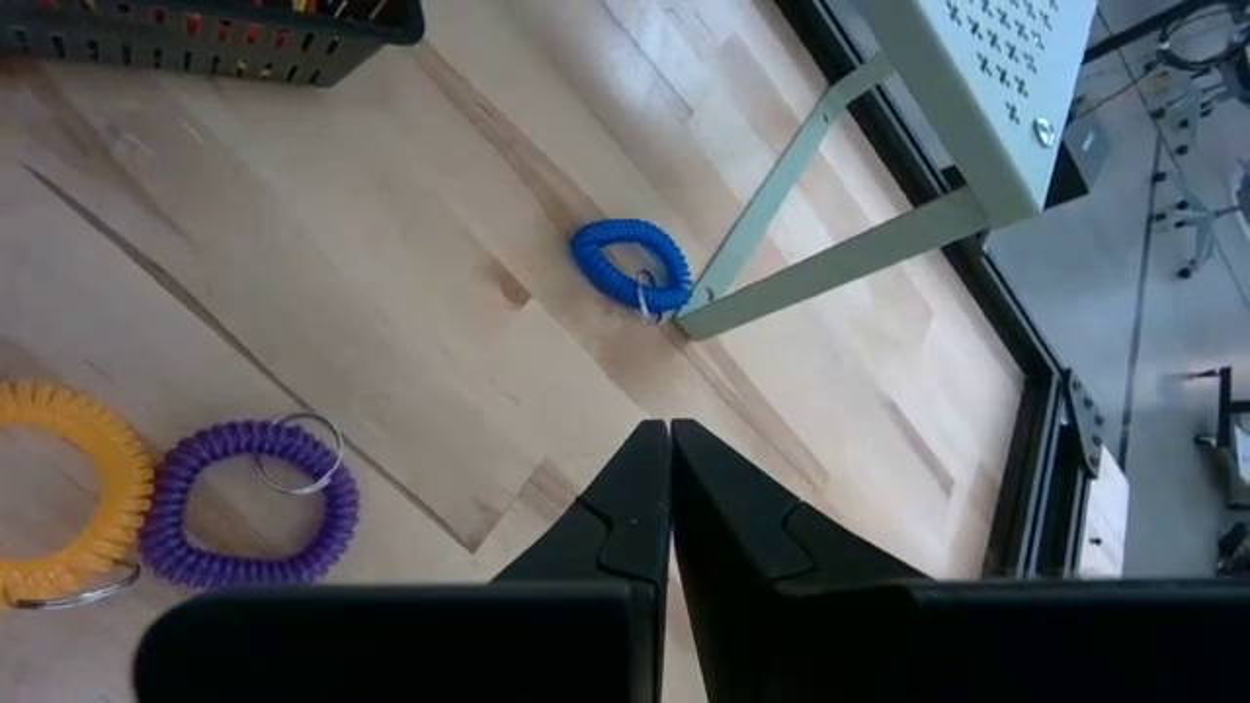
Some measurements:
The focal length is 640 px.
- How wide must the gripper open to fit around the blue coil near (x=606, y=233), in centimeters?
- 5.2 cm
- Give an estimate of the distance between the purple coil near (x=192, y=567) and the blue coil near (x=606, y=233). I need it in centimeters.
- 18.3 cm
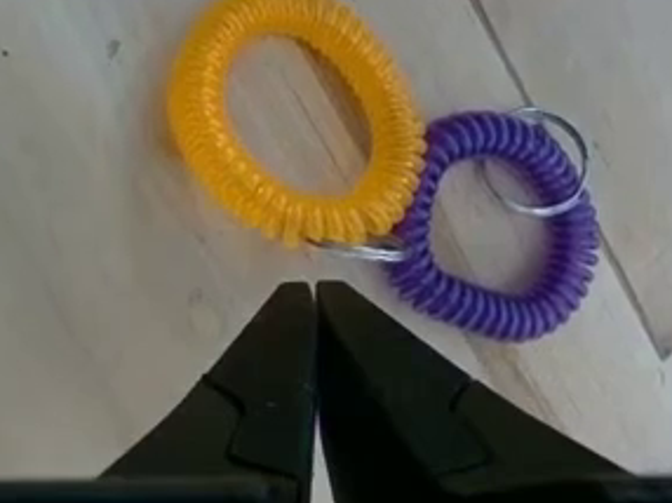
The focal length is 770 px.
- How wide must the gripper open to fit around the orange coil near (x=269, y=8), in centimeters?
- 5.4 cm
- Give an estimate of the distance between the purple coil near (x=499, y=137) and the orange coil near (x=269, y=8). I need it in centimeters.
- 5.8 cm
